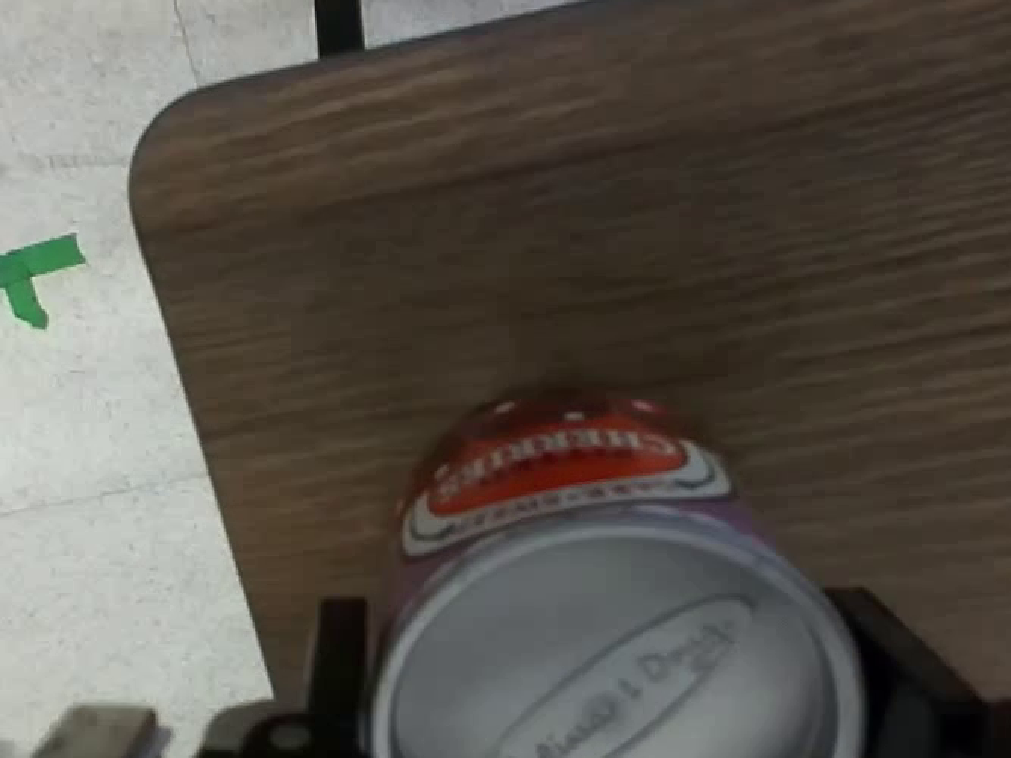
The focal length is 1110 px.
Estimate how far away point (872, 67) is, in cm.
15.2
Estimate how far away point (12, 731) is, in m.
1.08
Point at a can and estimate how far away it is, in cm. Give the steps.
Position in the image: (617, 689)
Edges: (389, 611), (863, 689)
Size in pixels = √((863 - 389)² + (689 - 611)²) = 480 px
Physical size ≈ 6.0 cm
Distance = focal length × physical size / size in pixels = 1110 × 6.0 / 480 = 13.9 cm
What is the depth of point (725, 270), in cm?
16.5
